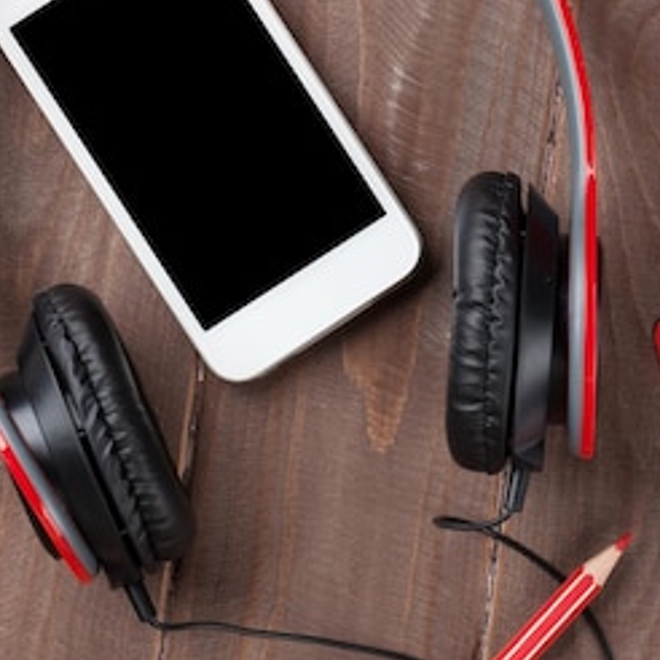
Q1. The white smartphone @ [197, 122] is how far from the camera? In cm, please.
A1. 60.9 cm

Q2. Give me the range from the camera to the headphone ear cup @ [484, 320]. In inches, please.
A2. 21.9 in

